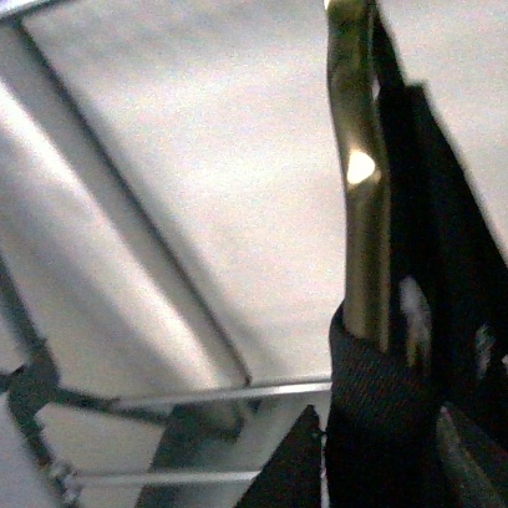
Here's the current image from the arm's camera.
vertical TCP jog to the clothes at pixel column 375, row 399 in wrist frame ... 1 centimetre up
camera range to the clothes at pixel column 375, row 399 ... 9 centimetres
